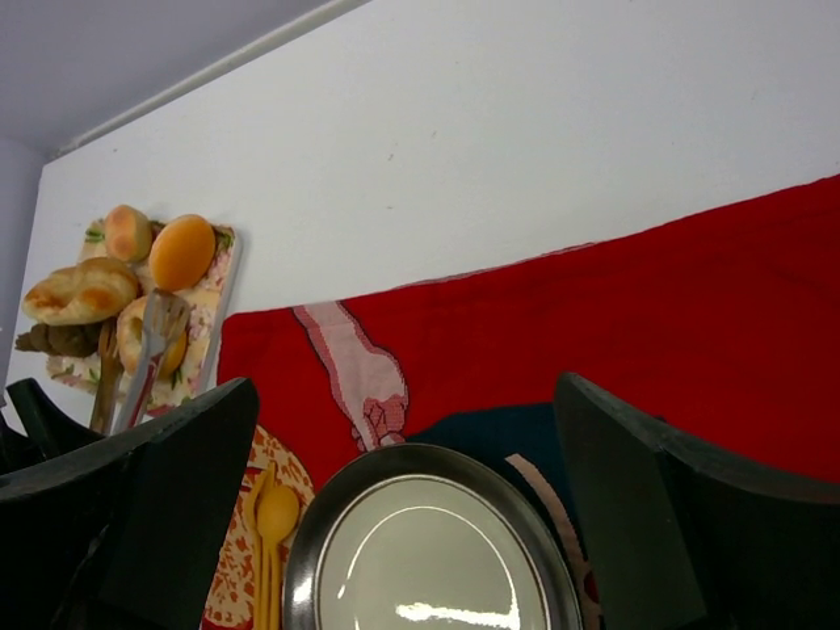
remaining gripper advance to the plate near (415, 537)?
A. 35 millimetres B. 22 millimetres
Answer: A.
